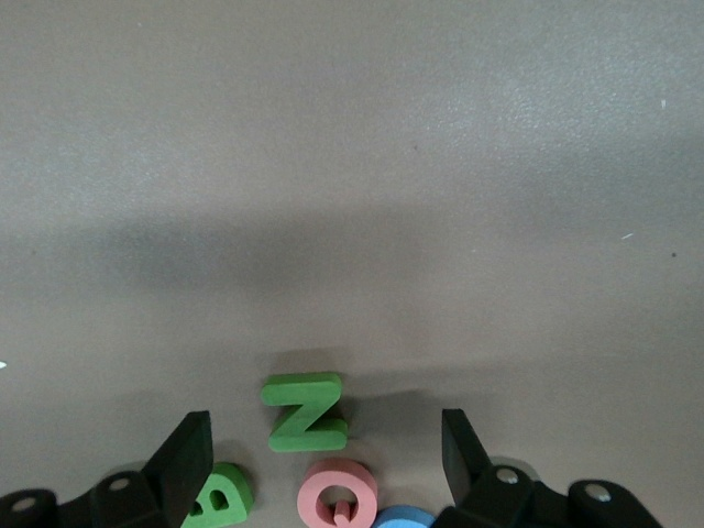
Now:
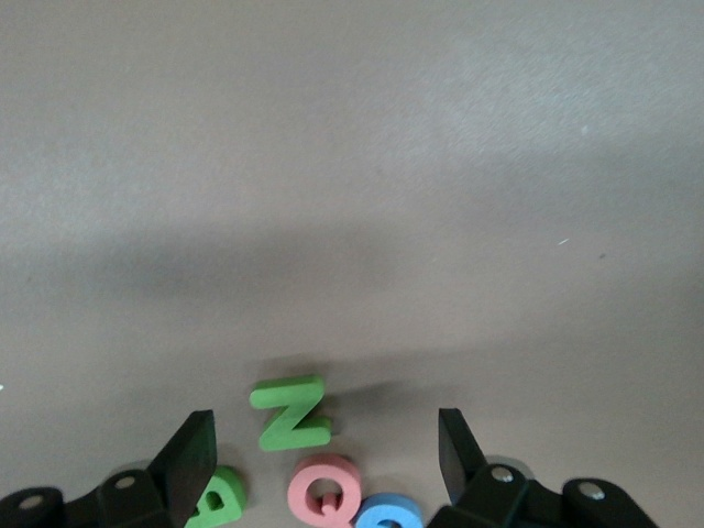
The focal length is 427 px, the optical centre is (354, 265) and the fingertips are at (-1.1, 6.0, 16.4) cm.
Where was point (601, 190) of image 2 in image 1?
[678, 177]
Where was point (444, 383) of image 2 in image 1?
[477, 390]
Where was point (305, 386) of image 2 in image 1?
[320, 385]
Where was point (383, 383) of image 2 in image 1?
[407, 386]
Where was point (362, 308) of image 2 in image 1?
[388, 301]
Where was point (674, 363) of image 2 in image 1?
out of view
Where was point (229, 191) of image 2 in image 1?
[246, 165]
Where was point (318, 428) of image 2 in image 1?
[333, 431]
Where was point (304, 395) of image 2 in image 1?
[319, 394]
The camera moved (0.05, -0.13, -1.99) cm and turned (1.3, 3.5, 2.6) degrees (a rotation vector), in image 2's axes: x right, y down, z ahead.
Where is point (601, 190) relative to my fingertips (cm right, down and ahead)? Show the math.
Match in image 1: (678, 177)
Lens distortion: small
Corrected for the turn = (678, 177) rotated by (-1.3, -3.5, -2.6) degrees = (633, 177)
Disparity in x = 633 − 601 = 32 px
Pixels from centre = 633 − 354 = 279 px
Depth = (focal length × move right − pixels from centre × move ahead) ÷ disparity = (427 × 0.05 − 279 × (-1.99)) ÷ 32 = (21.35 − (-555.21)) ÷ 32 = 576.56 ÷ 32 = 18.0 cm
Right of the camera = (x − centre x) × depth ÷ focal length = (601 − 354) × 18.0 ÷ 427 = 10.4 cm
Down from the camera = (y − centre y) × depth ÷ focal length = (190 − 265) × 18.0 ÷ 427 = -3.2 cm
Offset = (right, down, depth) − fingertips = (10.4, -3.2, 18.0) − (-1.1, 6.0, 16.4) = (11.5, -9.2, 1.6) cm
Would the fingertips close on that exact spot? no
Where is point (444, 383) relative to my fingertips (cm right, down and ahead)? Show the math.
Match in image 1: (477, 390)
Lens distortion: small
Corrected for the turn = (477, 390) rotated by (-1.3, -3.5, -2.6) degrees = (456, 393)
Disparity in x = 456 − 444 = 12 px
Pixels from centre = 456 − 354 = 102 px
Depth = (focal length × move right − pixels from centre × move ahead) ÷ disparity = (427 × 0.05 − 102 × (-1.99)) ÷ 12 = (21.35 − (-202.98)) ÷ 12 = 224.33 ÷ 12 = 18.7 cm
Right of the camera = (x − centre x) × depth ÷ focal length = (444 − 354) × 18.7 ÷ 427 = 3.9 cm
Down from the camera = (y − centre y) × depth ÷ focal length = (383 − 265) × 18.7 ÷ 427 = 5.2 cm
Offset = (right, down, depth) − fingertips = (3.9, 5.2, 18.7) − (-1.1, 6.0, 16.4) = (5.0, -0.8, 2.3) cm
Would the fingertips close on that exact spot? no
